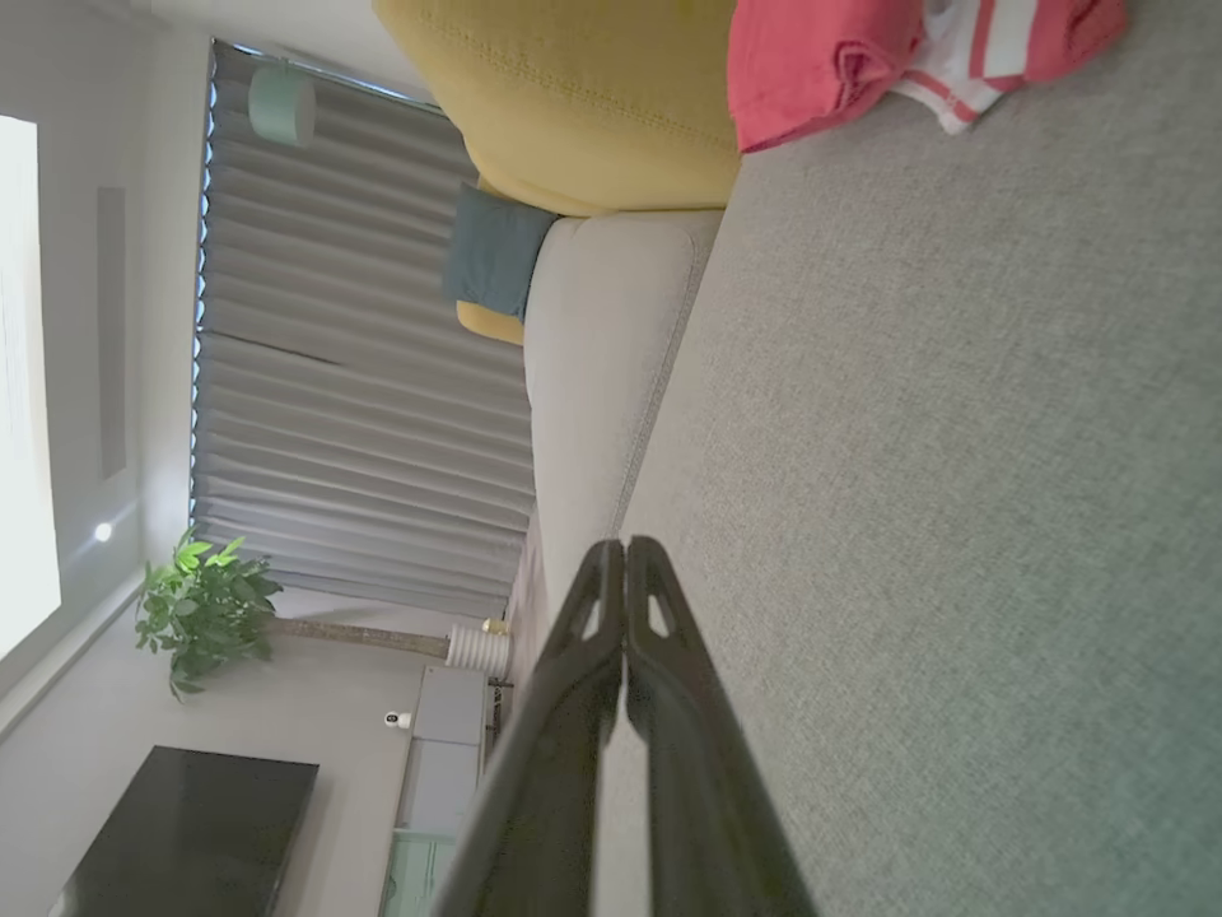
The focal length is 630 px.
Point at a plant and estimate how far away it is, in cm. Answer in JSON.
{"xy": [203, 603], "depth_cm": 318.5}
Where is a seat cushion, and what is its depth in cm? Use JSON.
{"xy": [610, 335], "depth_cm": 75.8}
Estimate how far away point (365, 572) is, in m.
4.241
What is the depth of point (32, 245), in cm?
249.3
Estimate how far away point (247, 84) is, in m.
3.028
